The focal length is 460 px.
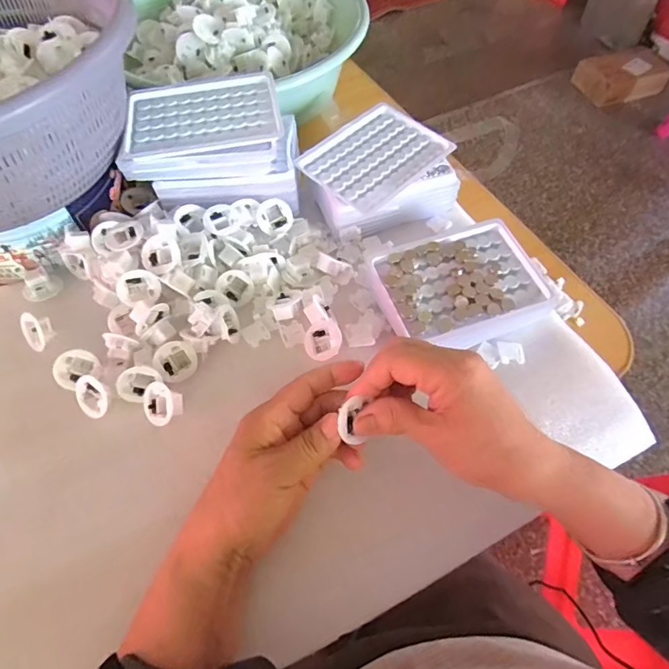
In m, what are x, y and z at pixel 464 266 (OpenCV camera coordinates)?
(0.109, -0.057, 0.382)

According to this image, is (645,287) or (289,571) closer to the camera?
(289,571)

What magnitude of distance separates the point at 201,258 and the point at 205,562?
24.1 cm

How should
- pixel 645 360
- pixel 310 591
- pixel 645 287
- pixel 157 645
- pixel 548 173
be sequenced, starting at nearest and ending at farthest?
1. pixel 157 645
2. pixel 310 591
3. pixel 645 360
4. pixel 645 287
5. pixel 548 173

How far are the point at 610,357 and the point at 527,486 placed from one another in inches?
8.22

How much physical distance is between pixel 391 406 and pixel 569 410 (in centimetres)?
17.2

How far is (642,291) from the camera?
4.365 ft

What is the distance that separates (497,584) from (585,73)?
2044 mm

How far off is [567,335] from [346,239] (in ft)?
0.706

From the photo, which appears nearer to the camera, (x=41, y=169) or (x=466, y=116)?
(x=41, y=169)

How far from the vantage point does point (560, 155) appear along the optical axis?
1.639 metres

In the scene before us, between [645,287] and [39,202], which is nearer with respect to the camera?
[39,202]

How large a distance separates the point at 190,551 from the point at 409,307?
22.6cm

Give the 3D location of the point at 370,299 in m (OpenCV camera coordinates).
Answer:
(0.033, -0.032, 0.413)

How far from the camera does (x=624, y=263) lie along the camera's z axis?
1383 mm

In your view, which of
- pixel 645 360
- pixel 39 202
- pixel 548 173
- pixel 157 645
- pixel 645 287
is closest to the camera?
pixel 157 645

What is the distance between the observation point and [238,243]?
40.5 cm

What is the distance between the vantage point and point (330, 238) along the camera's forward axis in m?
0.440

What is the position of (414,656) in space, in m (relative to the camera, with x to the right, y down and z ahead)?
(0.066, 0.264, 0.373)

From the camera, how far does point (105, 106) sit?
1.117 ft

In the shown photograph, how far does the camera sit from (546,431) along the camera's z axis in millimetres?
358

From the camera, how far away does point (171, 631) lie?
0.813ft

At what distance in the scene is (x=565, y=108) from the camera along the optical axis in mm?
1804
